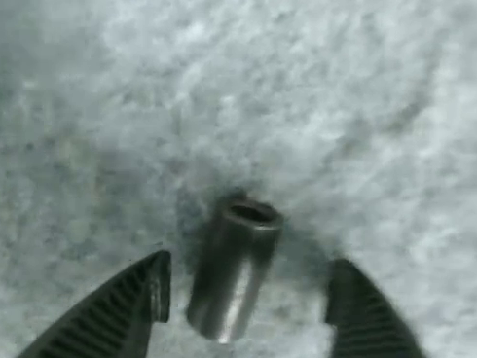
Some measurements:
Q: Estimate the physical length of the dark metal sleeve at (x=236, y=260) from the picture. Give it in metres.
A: 0.04 m
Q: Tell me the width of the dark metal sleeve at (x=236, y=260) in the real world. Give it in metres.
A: 0.02 m
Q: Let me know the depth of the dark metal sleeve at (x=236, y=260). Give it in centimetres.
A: 11 cm
